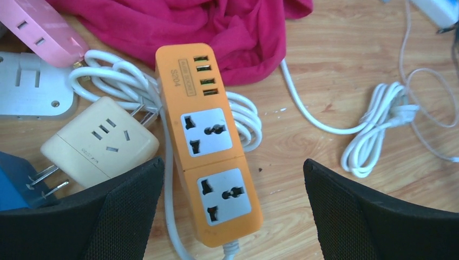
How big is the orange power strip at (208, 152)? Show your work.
Real size ~ 15.4 cm
Endpoints: (176, 45), (234, 240)
Apparent size = sqrt((234 - 176)**2 + (240 - 45)**2) = 203 px
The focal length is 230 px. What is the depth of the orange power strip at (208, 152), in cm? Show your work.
Distance = focal length * real size / apparent size = 230 * 15.4 / 203 = 17.4 cm
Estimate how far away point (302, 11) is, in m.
0.319
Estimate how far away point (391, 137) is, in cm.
35.8
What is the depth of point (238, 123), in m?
0.224
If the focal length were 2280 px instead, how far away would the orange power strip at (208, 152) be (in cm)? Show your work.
Distance = focal length * real size / apparent size = 2280 * 15.4 / 203 = 173.0 cm
